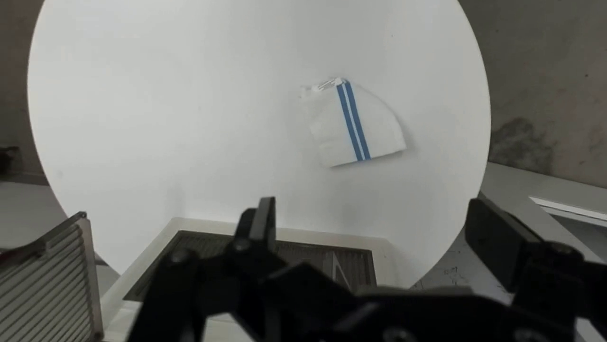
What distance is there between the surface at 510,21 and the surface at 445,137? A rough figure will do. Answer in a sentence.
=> The real-world distance between the surface at 510,21 and the surface at 445,137 is approximately 90 cm.
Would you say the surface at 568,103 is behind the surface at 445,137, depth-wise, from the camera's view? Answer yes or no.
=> yes
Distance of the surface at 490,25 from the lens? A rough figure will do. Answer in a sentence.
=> Judging by eye, the surface at 490,25 is 125 cm from the camera.
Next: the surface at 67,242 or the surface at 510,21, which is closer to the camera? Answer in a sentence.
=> The surface at 67,242 and the surface at 510,21 differ in depth, and the closer of them is the surface at 67,242.
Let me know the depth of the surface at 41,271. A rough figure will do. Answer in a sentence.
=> The camera is separated from the surface at 41,271 by 36 cm.
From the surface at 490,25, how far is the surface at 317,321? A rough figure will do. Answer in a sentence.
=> The surface at 490,25 and the surface at 317,321 are 146 cm apart.
